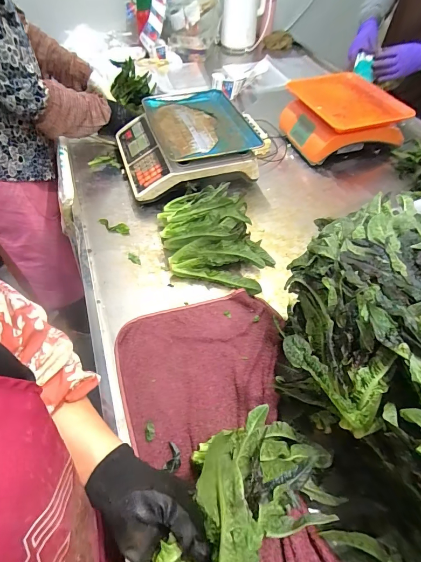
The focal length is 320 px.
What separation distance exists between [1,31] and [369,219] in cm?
74.6

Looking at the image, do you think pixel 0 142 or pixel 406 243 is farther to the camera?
pixel 0 142

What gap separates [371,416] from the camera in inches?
13.44

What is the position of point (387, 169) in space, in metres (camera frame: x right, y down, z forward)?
(0.494, -0.310, 0.938)

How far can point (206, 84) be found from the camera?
4.128ft

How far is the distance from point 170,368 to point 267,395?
163mm

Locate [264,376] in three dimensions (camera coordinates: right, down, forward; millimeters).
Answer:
(87, 157, 521)

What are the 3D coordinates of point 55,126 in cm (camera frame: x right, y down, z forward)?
(-38.6, -38.1, 79.3)

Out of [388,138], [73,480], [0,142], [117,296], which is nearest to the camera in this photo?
[73,480]

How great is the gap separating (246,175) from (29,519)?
30.60 inches

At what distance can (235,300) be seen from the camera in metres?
0.62

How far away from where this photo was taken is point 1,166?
78.5cm

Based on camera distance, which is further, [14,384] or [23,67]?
[23,67]

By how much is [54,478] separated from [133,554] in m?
0.15

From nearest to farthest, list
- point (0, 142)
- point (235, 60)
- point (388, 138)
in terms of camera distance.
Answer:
1. point (0, 142)
2. point (388, 138)
3. point (235, 60)

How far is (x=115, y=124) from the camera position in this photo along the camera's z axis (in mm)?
927

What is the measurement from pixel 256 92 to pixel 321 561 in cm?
129.8

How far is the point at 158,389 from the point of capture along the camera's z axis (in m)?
0.51

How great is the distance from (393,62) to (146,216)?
2.714ft

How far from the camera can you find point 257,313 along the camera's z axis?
1.961 feet

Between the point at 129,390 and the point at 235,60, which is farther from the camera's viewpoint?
the point at 235,60

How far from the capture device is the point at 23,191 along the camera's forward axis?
85.2cm

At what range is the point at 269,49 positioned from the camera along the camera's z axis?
142.7 centimetres
